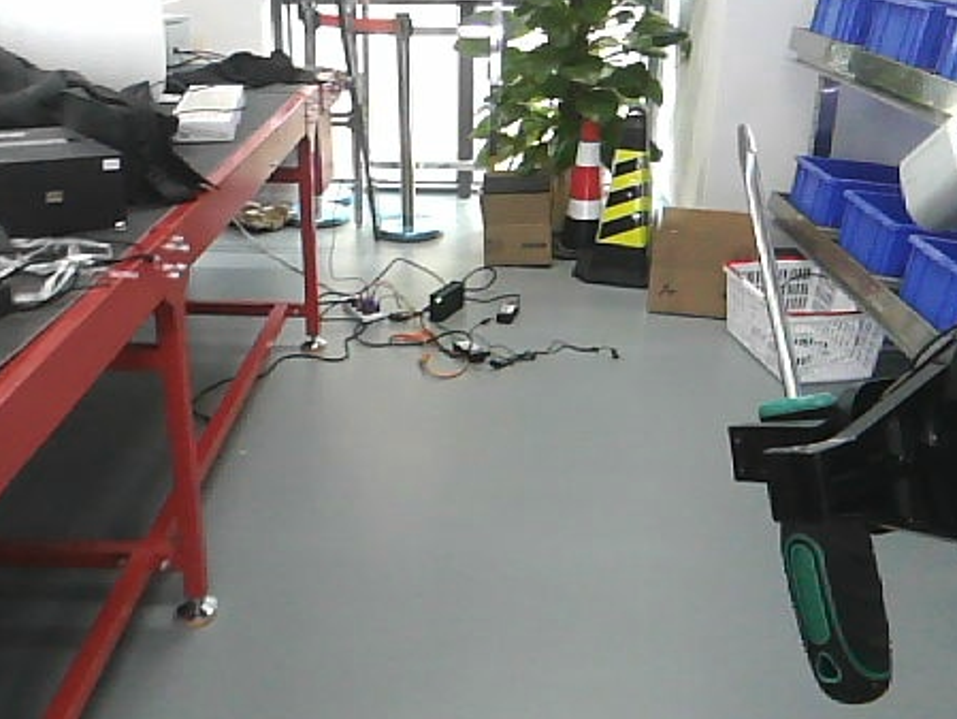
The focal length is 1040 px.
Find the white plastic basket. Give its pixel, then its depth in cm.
(832, 336), 311.4 cm
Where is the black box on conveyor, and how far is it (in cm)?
(35, 180), 164.8 cm
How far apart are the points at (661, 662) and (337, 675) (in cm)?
60.4
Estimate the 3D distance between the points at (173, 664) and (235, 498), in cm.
51.9
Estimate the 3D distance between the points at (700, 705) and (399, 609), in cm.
60.2
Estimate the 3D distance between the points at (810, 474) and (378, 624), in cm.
186.5
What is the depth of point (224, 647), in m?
2.000
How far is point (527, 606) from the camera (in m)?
2.120
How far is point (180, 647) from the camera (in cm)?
202.4
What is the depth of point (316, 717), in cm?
183.7
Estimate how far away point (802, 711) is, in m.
1.870
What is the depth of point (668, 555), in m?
2.263
